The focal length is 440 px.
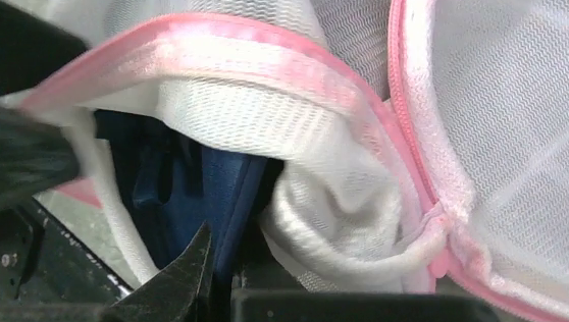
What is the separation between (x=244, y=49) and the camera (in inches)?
4.20

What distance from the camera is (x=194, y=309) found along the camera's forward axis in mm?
73

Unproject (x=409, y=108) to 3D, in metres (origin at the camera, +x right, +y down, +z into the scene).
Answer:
(0.043, -0.018, 0.160)

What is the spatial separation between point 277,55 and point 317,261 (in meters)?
0.052

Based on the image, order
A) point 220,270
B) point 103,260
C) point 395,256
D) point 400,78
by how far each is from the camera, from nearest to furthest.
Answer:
point 220,270 → point 395,256 → point 400,78 → point 103,260

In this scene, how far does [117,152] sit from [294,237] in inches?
3.83

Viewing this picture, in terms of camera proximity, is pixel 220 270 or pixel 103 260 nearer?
pixel 220 270

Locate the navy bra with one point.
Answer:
(219, 201)

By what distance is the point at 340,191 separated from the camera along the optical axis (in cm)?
11.3

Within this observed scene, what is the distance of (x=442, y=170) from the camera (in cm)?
15.4

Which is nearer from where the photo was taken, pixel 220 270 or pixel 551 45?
pixel 220 270

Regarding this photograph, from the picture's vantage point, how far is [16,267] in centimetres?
34.9

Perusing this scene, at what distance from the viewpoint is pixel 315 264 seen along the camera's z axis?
0.114 m

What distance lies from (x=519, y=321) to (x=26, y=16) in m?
0.226

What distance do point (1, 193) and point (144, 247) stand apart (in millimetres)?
68

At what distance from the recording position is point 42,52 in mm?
174

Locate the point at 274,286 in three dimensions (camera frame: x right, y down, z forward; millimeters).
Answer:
(-2, 25, 86)

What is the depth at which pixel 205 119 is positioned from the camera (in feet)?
0.361
